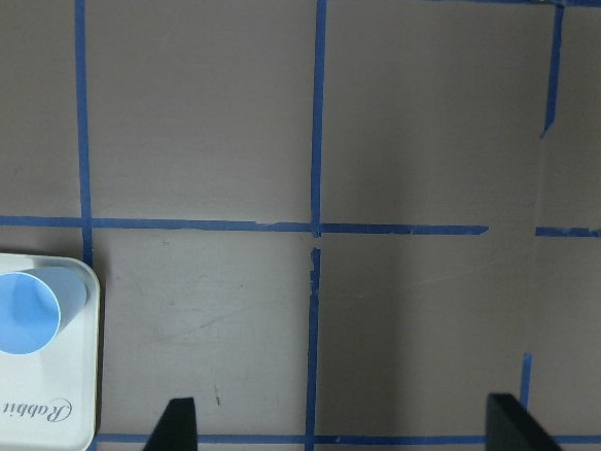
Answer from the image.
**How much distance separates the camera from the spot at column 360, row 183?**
The estimated depth of the spot at column 360, row 183 from the camera is 50.5 centimeters.

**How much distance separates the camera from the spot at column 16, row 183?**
The estimated depth of the spot at column 16, row 183 from the camera is 49.4 centimeters.

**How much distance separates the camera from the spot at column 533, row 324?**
The estimated depth of the spot at column 533, row 324 from the camera is 52.7 centimeters.

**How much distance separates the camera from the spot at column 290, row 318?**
The estimated depth of the spot at column 290, row 318 from the camera is 51.8 centimeters.

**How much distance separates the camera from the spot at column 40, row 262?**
The estimated depth of the spot at column 40, row 262 from the camera is 49.9 centimeters.

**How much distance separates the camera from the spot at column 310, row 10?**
The estimated depth of the spot at column 310, row 10 from the camera is 48.5 centimeters.

